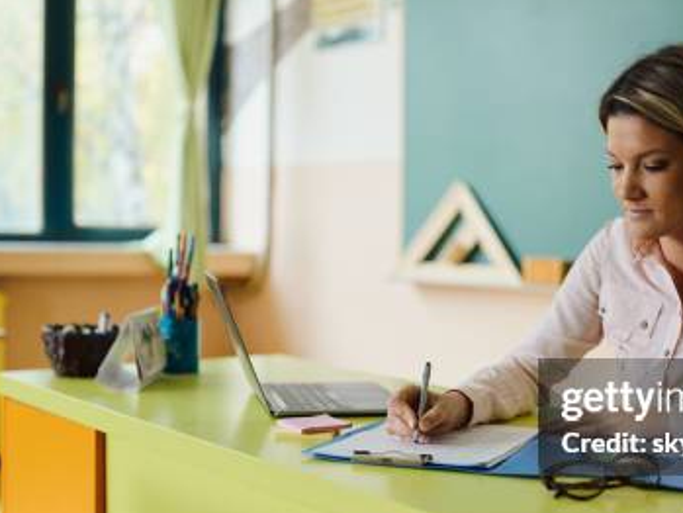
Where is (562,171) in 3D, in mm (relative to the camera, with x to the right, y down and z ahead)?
(637, -246, 3161)

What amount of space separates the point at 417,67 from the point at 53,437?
87.4 inches

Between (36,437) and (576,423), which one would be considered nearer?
(576,423)

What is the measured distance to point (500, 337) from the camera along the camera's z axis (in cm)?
347

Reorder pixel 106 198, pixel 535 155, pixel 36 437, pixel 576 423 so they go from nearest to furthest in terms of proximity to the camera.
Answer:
pixel 576 423, pixel 36 437, pixel 535 155, pixel 106 198

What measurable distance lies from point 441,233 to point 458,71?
0.53 m

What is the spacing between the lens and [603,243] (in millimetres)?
1737

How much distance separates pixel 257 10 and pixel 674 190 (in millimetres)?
3279

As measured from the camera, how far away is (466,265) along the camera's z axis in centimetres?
351

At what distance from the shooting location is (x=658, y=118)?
1506 mm

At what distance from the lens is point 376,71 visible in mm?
3973

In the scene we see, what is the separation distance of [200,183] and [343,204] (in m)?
0.67

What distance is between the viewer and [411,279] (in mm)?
3729

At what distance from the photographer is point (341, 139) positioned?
164 inches

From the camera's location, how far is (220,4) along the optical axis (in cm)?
474

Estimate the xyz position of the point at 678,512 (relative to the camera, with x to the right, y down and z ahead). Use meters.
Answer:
(0.32, 0.25, 1.04)

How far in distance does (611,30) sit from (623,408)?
176cm

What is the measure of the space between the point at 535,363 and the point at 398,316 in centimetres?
221

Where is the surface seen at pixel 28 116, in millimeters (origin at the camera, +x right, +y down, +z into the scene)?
(-1199, -537, 4387)

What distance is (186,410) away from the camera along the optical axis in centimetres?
163

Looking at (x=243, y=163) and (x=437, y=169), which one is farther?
(x=243, y=163)

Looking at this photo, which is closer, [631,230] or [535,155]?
[631,230]

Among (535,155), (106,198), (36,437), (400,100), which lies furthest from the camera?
(106,198)
